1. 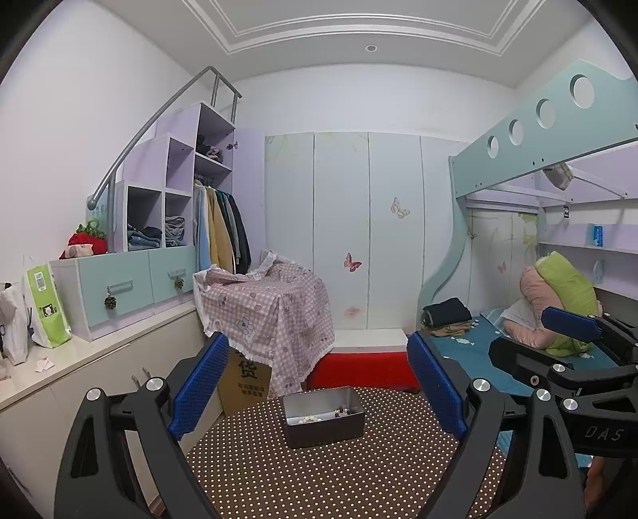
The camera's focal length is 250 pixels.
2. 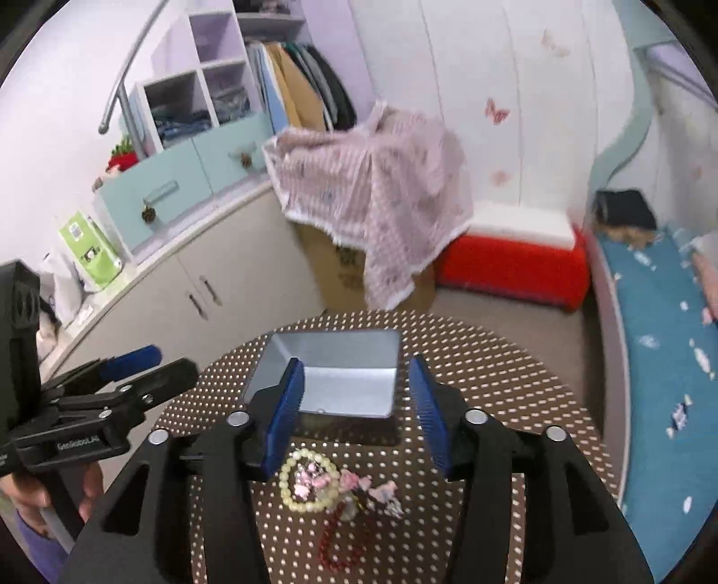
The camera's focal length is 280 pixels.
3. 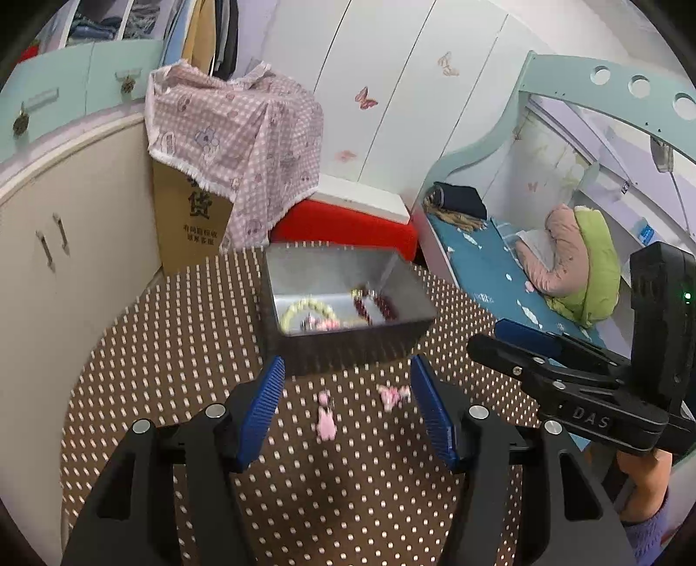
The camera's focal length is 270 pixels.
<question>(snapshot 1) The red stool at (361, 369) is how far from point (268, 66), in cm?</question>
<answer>259</answer>
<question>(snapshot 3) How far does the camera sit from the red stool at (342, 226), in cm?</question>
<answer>133</answer>
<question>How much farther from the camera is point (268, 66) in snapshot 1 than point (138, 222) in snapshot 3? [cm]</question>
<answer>91</answer>
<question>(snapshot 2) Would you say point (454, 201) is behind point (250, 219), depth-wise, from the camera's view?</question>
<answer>Yep.</answer>
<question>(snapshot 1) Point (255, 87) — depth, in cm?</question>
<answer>169</answer>
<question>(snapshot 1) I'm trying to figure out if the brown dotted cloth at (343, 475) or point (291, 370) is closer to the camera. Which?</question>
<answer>brown dotted cloth at (343, 475)</answer>
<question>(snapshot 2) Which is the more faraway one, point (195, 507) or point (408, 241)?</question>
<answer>point (408, 241)</answer>
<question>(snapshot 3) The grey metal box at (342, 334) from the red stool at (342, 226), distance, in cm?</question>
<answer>119</answer>
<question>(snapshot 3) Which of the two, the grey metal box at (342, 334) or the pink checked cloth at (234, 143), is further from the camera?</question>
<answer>pink checked cloth</answer>
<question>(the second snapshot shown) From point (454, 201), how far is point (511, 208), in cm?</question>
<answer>37</answer>
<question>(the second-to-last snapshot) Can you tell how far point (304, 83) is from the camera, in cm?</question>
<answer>95</answer>
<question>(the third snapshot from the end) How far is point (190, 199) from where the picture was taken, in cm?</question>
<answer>123</answer>
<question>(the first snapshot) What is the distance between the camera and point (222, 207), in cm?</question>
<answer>146</answer>
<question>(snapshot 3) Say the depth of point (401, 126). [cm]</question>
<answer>128</answer>
